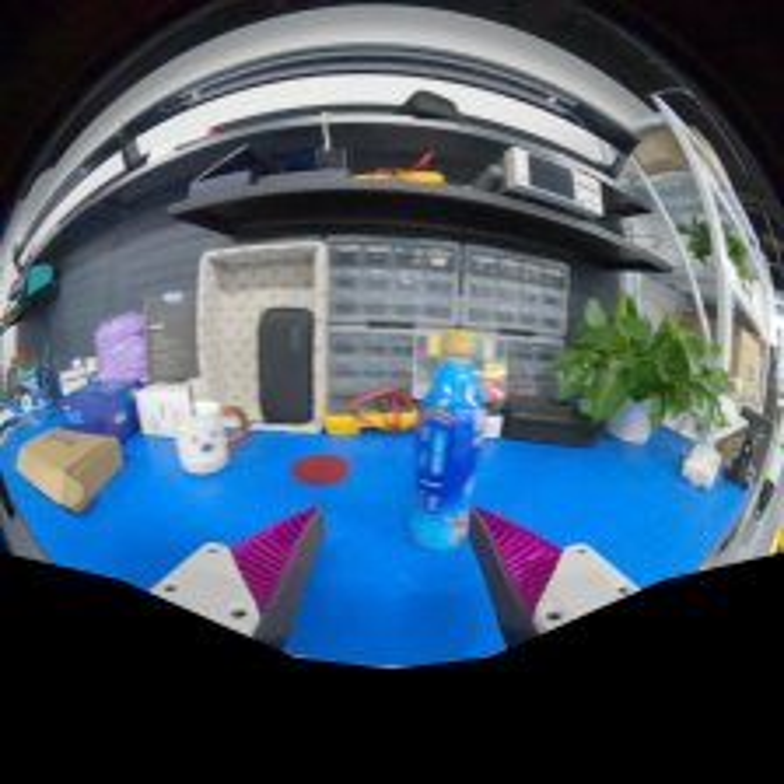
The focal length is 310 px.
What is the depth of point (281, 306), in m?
0.574
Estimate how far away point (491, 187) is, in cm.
47.5
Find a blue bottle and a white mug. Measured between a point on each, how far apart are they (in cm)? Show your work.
Blue bottle: at (449, 435), depth ~ 24.3 cm
White mug: at (201, 442), depth ~ 36.5 cm
Offset across the image ~ 31.9 cm
Depth offset = 36.5 - 24.3 = 12.2 cm
Total distance = sqrt(offset across the image**2 + depth offset**2) = sqrt(31.9**2 + 12.2**2) = 34.2 cm
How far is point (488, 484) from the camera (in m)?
0.422
